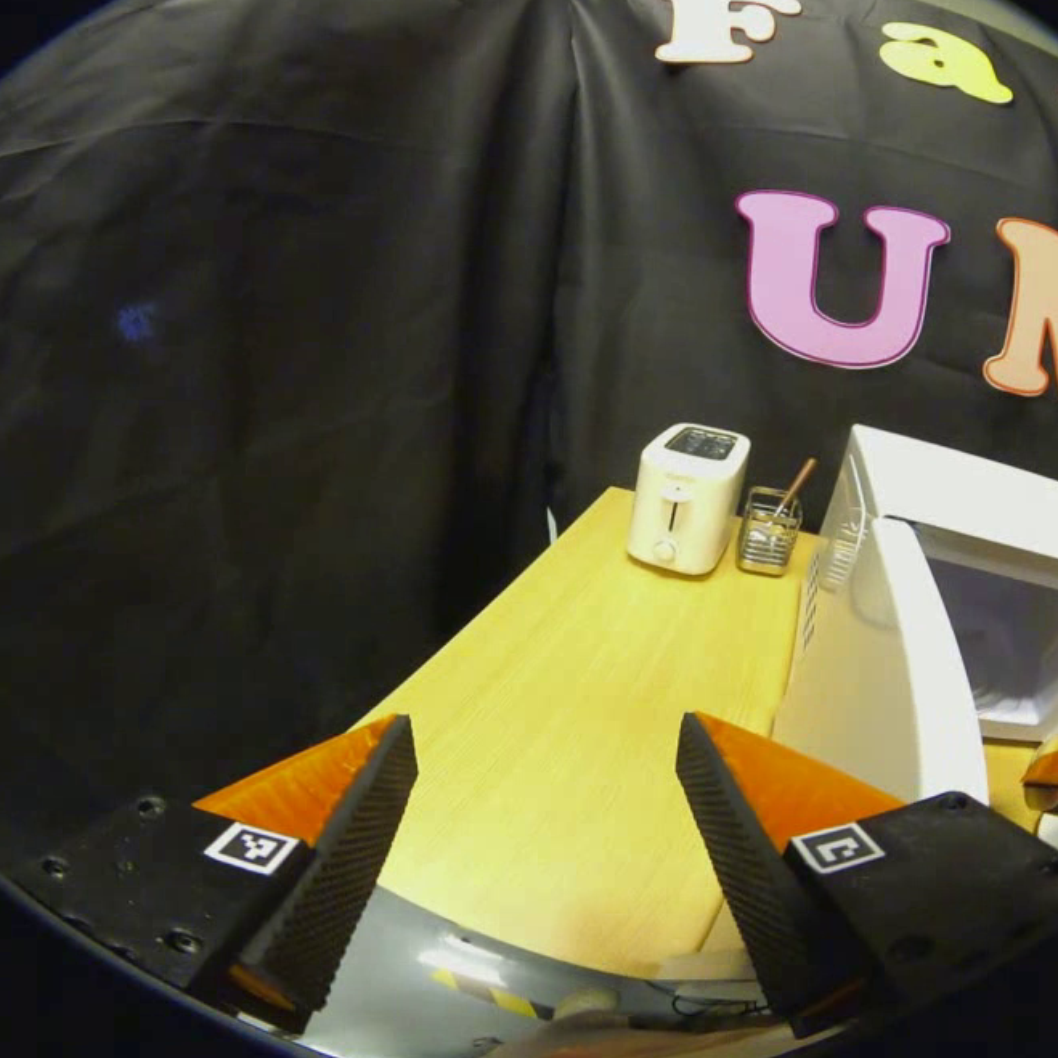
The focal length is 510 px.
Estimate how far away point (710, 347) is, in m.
0.75
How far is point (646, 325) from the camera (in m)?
0.78
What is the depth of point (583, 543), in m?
0.69
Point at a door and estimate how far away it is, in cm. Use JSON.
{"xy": [880, 673], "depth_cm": 20.2}
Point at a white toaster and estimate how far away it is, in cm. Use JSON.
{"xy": [689, 496], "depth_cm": 57.7}
